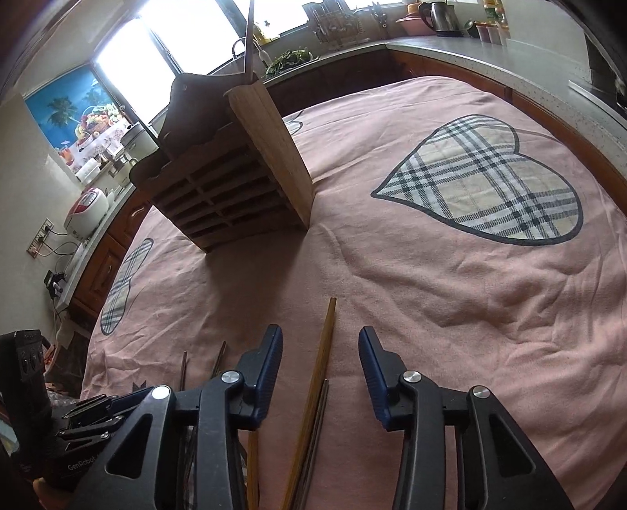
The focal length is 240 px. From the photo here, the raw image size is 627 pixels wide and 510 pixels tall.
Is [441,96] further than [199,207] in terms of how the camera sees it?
Yes

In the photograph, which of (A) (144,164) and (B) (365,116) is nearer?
(A) (144,164)

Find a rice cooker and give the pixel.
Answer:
(84, 207)

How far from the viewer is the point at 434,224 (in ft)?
0.538

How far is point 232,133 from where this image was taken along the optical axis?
14.4cm

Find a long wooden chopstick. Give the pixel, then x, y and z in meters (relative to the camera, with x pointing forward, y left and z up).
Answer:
[320,377], at (0.134, -0.001, -0.064)

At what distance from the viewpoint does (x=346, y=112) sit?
0.362 m

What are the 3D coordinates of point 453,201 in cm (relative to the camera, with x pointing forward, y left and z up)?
(16.8, -10.9, 5.4)

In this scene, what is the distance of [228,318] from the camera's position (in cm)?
19.3

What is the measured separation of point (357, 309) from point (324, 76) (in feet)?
4.109

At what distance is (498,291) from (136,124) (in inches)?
78.81

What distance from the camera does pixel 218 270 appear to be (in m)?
0.236

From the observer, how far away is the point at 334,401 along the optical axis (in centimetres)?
12.3

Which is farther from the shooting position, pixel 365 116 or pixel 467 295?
pixel 365 116

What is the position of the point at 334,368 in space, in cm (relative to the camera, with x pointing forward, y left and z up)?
(13.5, -1.0, -5.9)

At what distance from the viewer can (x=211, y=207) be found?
208 millimetres

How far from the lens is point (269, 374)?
0.088 m

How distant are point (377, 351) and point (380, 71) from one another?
4.292 ft

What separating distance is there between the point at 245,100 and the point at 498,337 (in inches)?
8.88
